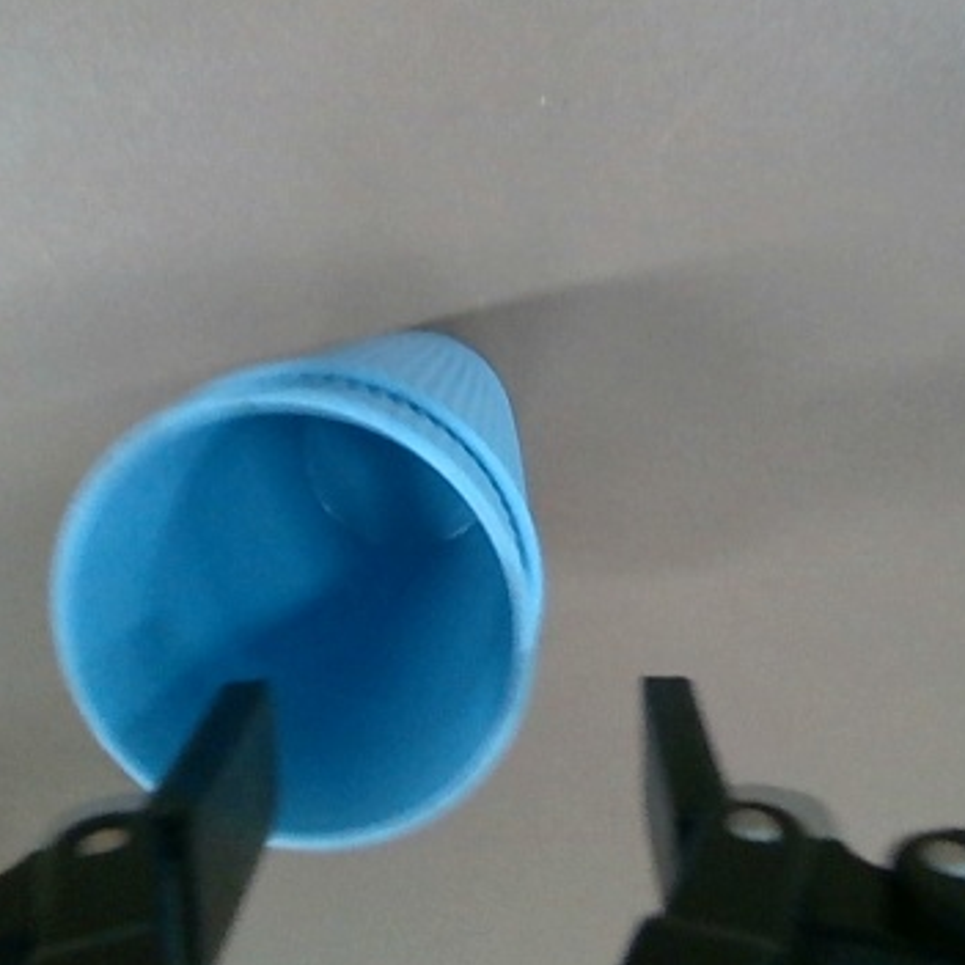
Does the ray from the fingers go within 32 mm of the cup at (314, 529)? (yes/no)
no

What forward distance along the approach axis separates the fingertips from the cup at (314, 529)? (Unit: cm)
11.9

